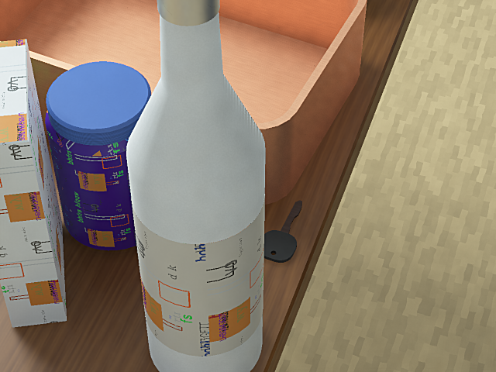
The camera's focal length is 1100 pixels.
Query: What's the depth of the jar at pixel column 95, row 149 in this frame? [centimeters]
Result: 71.1 centimeters.
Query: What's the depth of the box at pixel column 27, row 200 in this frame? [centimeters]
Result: 65.5 centimeters.
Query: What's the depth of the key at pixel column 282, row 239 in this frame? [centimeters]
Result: 79.4 centimeters.
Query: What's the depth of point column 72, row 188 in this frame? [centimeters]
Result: 74.4 centimeters.
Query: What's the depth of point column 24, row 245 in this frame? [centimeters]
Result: 68.4 centimeters.
